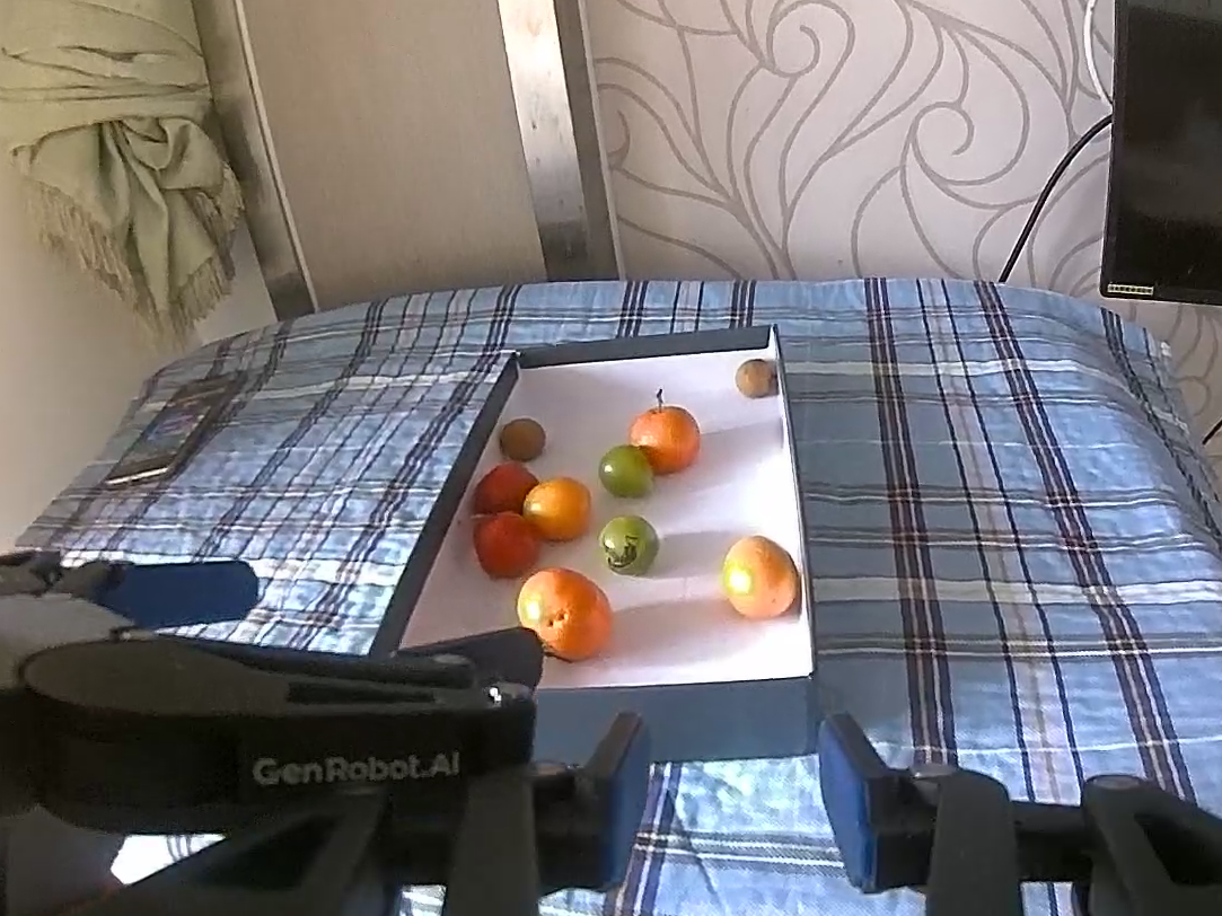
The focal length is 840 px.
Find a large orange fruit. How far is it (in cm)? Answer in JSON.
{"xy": [564, 613], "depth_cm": 32.4}
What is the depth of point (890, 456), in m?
0.455
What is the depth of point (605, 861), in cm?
9.0
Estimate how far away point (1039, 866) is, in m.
0.083
